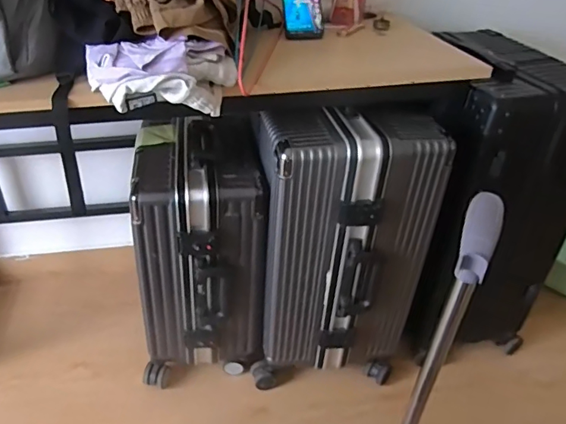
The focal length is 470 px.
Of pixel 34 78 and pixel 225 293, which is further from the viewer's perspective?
pixel 225 293

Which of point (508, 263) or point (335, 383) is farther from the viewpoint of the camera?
point (335, 383)

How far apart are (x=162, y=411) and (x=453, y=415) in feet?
2.121

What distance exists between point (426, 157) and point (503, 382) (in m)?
0.719

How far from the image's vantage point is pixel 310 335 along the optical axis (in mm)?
1038

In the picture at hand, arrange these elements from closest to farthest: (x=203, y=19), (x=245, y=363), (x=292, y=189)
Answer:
(x=203, y=19), (x=292, y=189), (x=245, y=363)

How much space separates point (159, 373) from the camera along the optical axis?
107.8cm

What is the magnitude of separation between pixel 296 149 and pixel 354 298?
0.356 meters

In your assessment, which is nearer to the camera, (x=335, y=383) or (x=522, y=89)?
(x=522, y=89)

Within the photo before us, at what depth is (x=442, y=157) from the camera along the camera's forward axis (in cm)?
83.6

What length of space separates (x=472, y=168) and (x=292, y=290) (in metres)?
0.395

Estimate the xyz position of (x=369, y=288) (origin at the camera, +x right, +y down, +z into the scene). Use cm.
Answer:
(16.0, 14.7, 96.9)

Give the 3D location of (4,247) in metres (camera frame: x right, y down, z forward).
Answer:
(-0.791, 0.102, 1.224)

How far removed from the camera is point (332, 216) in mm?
852

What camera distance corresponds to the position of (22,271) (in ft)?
4.141

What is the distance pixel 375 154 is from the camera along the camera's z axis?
31.10 inches

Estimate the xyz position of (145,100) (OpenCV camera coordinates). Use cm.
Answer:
(-21.2, -17.1, 68.6)

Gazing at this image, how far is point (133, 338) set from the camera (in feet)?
3.832

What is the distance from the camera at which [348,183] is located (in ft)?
2.661

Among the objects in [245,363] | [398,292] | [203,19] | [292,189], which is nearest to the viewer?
[203,19]

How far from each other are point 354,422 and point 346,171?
607mm

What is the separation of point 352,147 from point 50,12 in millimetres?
547

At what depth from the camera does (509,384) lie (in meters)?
1.257
